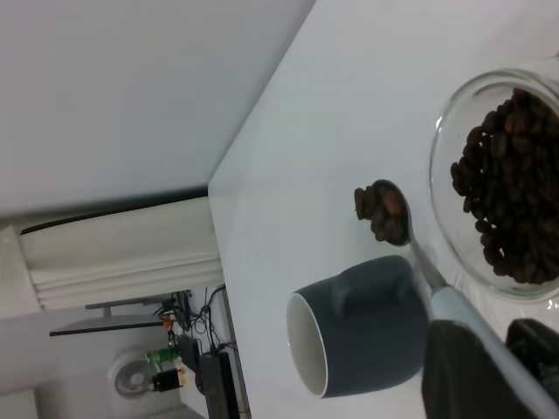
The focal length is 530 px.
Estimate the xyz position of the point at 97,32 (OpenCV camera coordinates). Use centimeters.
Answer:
(-15.6, -16.0, 47.0)

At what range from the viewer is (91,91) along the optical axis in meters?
0.569

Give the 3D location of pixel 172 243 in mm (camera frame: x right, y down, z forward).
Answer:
(-190, 54, 987)

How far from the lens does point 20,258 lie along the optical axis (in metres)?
0.908

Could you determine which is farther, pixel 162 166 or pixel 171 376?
pixel 171 376

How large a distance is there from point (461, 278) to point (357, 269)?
0.069 meters

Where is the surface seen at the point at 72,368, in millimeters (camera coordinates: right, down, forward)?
(-1003, 763, 2651)

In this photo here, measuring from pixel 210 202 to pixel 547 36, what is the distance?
30.65 inches

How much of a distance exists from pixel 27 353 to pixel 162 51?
2478 millimetres

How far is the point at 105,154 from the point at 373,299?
19.74 inches

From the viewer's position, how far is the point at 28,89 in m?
0.540

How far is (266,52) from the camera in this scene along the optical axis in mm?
568

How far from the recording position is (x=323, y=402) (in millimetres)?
622

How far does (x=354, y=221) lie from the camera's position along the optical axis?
0.484 m

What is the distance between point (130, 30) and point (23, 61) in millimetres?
104

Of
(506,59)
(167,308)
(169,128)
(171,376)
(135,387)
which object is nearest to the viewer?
(506,59)

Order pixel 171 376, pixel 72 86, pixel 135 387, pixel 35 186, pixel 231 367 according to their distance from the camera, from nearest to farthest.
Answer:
1. pixel 72 86
2. pixel 35 186
3. pixel 231 367
4. pixel 171 376
5. pixel 135 387

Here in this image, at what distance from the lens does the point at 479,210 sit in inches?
9.41

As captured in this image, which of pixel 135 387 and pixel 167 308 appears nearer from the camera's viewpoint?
pixel 167 308

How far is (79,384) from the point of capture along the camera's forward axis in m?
2.660

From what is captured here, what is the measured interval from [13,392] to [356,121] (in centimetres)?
265.2

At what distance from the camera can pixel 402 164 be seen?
0.400 meters

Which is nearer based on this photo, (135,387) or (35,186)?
(35,186)
